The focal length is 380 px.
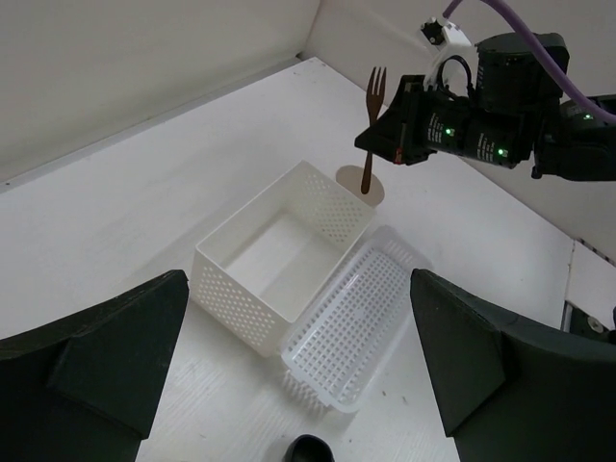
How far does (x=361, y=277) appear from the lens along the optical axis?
0.53 meters

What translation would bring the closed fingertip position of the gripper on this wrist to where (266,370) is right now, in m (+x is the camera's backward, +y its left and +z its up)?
(-0.265, 0.043, -0.131)

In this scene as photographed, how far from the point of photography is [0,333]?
0.35 m

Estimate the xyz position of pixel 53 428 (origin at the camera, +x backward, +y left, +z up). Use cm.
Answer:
(-7.4, 5.1, -3.8)

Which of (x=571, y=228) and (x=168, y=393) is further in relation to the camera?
(x=571, y=228)

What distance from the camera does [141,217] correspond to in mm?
473

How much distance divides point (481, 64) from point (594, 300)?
1.843 feet

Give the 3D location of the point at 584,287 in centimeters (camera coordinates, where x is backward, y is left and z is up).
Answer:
(-69.4, -51.0, -9.5)

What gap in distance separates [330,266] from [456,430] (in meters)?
0.42

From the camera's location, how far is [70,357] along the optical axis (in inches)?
3.12

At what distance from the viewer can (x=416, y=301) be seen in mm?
142

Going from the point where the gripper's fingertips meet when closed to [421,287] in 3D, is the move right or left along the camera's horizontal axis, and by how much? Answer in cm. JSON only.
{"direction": "right", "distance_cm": 4.6}

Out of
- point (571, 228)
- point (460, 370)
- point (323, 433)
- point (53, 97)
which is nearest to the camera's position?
point (460, 370)

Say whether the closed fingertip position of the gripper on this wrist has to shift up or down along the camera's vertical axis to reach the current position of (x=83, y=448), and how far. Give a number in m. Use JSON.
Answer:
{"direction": "down", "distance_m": 0.031}

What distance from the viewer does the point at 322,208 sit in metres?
0.52

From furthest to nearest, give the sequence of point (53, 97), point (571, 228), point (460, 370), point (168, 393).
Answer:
point (571, 228), point (53, 97), point (168, 393), point (460, 370)

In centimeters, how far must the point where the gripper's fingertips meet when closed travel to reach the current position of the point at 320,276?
36.1

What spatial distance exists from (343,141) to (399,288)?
0.31 metres

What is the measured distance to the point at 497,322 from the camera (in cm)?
8.8

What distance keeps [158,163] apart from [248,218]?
18.5 centimetres

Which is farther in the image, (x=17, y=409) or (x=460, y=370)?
(x=460, y=370)

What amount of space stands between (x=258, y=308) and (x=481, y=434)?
11.23 inches

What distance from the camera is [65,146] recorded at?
506 mm

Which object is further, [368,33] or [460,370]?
[368,33]

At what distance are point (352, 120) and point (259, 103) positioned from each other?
0.19 m

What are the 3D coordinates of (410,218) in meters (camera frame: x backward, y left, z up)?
(-0.647, -0.171, 0.031)

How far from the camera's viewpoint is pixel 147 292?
0.12 m
